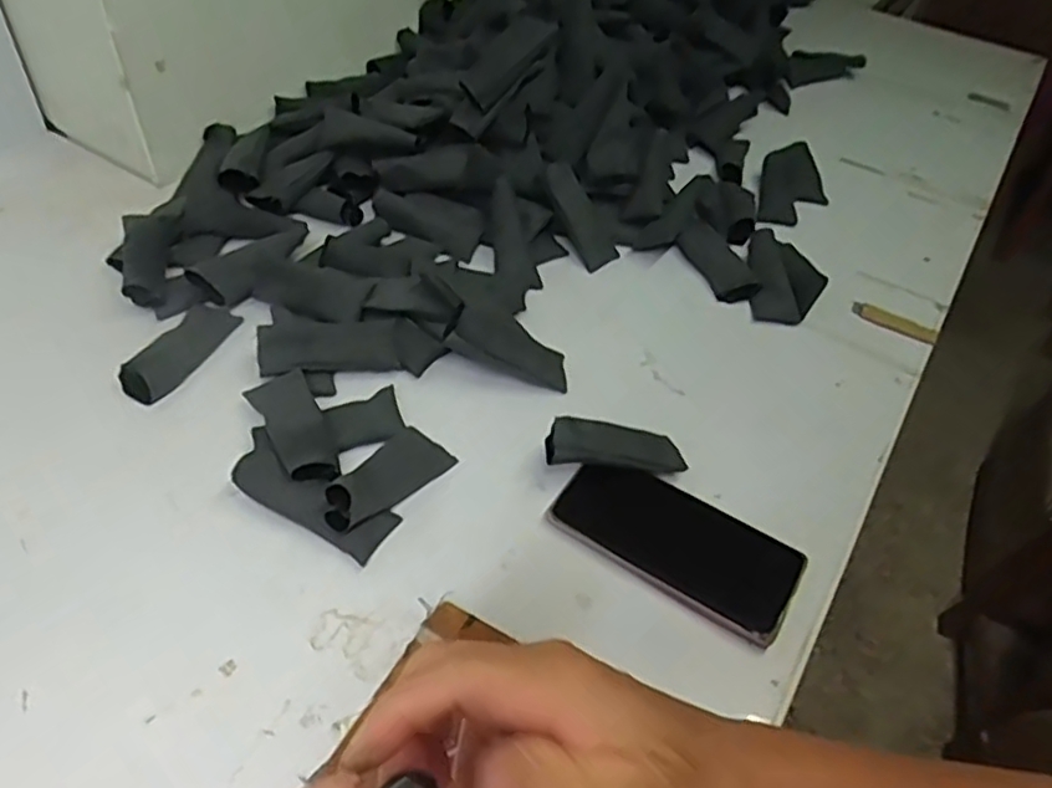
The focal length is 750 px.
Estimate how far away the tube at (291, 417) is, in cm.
51.2
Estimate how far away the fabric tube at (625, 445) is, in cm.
52.7
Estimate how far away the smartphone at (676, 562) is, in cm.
50.0
